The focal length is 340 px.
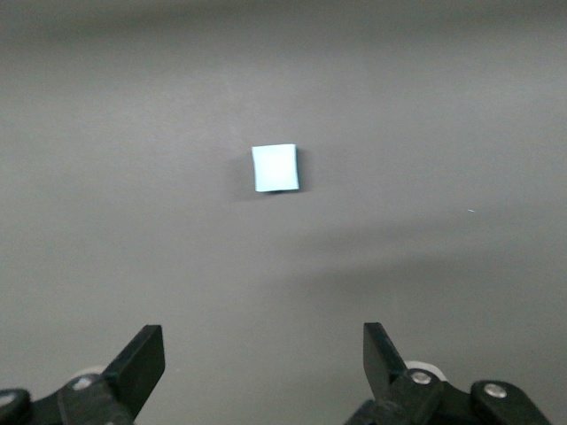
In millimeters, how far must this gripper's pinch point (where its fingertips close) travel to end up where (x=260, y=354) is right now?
448

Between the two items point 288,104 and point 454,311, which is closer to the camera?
point 288,104

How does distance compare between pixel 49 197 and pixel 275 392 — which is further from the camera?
pixel 275 392

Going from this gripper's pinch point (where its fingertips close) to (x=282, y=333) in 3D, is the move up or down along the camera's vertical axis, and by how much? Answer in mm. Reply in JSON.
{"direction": "down", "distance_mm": 133}

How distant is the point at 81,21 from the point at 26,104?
15.0 centimetres

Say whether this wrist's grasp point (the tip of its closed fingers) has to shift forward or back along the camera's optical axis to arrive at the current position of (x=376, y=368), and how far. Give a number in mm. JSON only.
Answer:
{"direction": "back", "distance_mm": 35}

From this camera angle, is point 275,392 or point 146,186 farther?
point 275,392

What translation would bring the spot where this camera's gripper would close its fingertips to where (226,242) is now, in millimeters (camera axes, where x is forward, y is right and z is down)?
(384, -85, -21)

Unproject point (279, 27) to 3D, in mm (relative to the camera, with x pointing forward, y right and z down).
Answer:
(499, -10, -276)

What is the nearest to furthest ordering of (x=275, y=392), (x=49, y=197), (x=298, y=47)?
1. (x=298, y=47)
2. (x=49, y=197)
3. (x=275, y=392)

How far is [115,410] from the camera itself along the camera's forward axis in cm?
8.9

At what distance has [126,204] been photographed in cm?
53.9

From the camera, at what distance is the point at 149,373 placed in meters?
0.136

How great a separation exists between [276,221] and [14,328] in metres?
0.477

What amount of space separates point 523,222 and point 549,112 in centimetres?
17.0

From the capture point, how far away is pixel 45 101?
0.515m

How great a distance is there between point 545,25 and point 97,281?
789 mm

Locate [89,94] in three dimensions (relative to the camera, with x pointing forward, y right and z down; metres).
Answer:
(0.513, -0.297, -0.184)

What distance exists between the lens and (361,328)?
569 mm

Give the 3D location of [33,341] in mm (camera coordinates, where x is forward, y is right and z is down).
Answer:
(575, -427, 211)

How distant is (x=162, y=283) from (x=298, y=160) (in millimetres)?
296

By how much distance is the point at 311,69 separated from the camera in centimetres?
50.7

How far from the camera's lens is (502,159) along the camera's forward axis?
1.727 feet

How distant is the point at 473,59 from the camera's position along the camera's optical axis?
19.85 inches

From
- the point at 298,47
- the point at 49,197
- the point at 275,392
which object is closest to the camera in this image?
the point at 298,47

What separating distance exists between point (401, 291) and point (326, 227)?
16.5cm

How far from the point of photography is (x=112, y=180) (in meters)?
0.533
